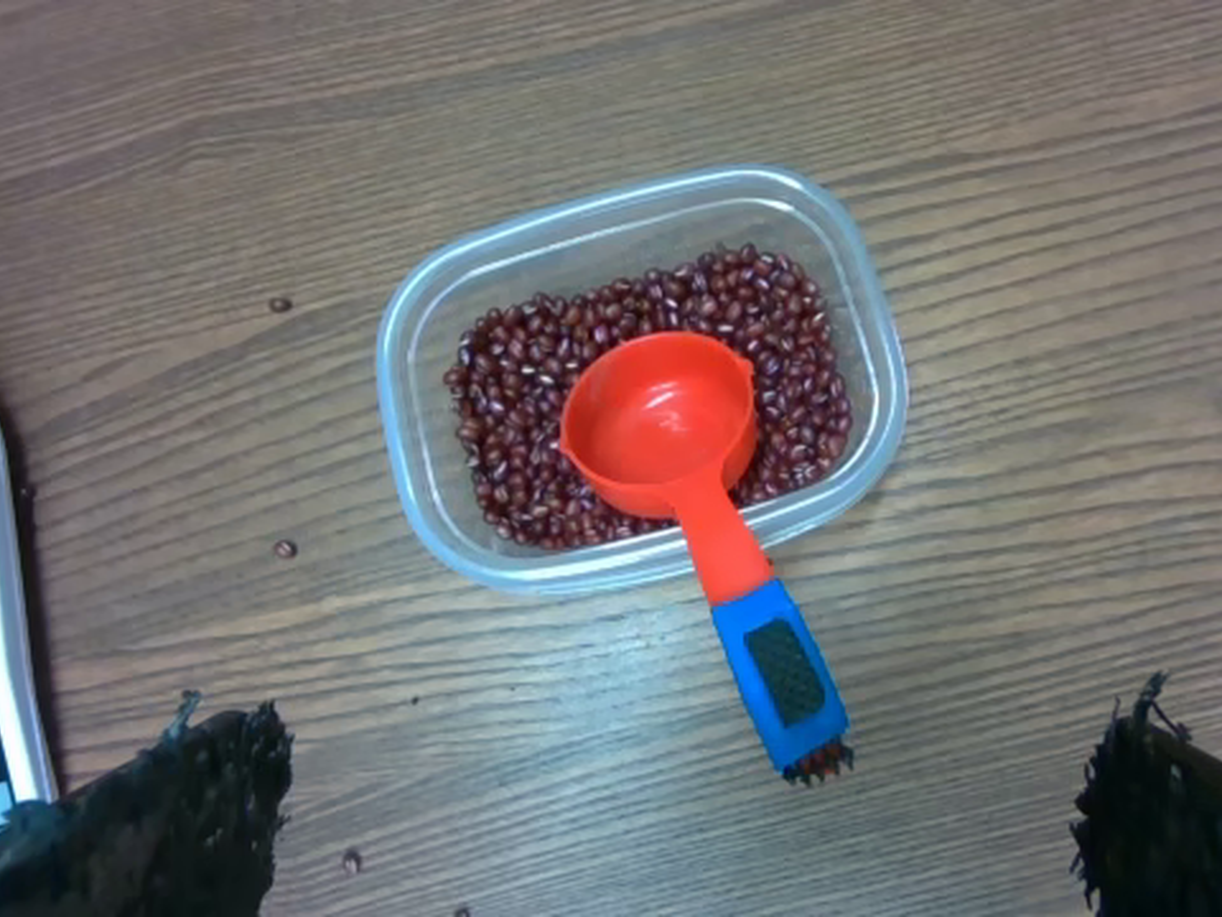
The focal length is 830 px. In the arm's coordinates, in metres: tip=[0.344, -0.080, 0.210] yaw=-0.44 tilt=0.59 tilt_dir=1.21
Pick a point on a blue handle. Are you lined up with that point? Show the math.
Blue handle: at (790, 691)
Going straight down, the gripper lands at: (721, 663)
Error right in the image ~ 0.017 m
Error up in the image ~ -0.006 m
Image right, in the arm's axes = (cos(yaw), sin(yaw)) = (cos(-0.44), sin(-0.44)) = (0.905, -0.426)
Image up, in the arm's axes = (-sin(yaw), cos(yaw)) = (0.426, 0.905)
Move = error right * image right + error up * image up = 0.017 * (0.905, -0.426) + (-0.006) * (0.426, 0.905) = (0.013, -0.013) m
New position = tip + move = (0.344, -0.080) + (0.013, -0.013) = (0.357, -0.093) m
Distance to move = sqrt(0.013**2 + (-0.013)**2) = 0.018 m
Lined up (within 0.02 m)? 0.018 < 0.02, so yes
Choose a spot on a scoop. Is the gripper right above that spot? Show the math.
Scoop: at (660, 429)
Going straight down, the gripper lands at: (721, 663)
Error right in the image ~ -0.024 m
Error up in the image ~ 0.075 m
Image right, in the arm's axes = (cos(yaw), sin(yaw)) = (cos(-0.44), sin(-0.44)) = (0.905, -0.426)
Image up, in the arm's axes = (-sin(yaw), cos(yaw)) = (0.426, 0.905)
Move = error right * image right + error up * image up = -0.024 * (0.905, -0.426) + 0.075 * (0.426, 0.905) = (0.010, 0.078) m
New position = tip + move = (0.344, -0.080) + (0.010, 0.078) = (0.354, -0.002) m
Distance to move = sqrt(0.010**2 + 0.078**2) = 0.079 m
Lined up (within 0.02 m)? 0.079 >= 0.02, so no
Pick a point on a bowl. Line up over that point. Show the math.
Bowl: at (614, 233)
Going straight down, the gripper lands at: (721, 663)
Error right in the image ~ -0.037 m
Error up in the image ~ 0.134 m
Image right, in the arm's axes = (cos(yaw), sin(yaw)) = (cos(-0.44), sin(-0.44)) = (0.905, -0.426)
Image up, in the arm's axes = (-sin(yaw), cos(yaw)) = (0.426, 0.905)
Move = error right * image right + error up * image up = -0.037 * (0.905, -0.426) + 0.134 * (0.426, 0.905) = (0.024, 0.137) m
New position = tip + move = (0.344, -0.080) + (0.024, 0.137) = (0.368, 0.057) m
Distance to move = sqrt(0.024**2 + 0.137**2) = 0.139 m
Lined up before moving (within 0.02 m)? 0.139 >= 0.02, so no
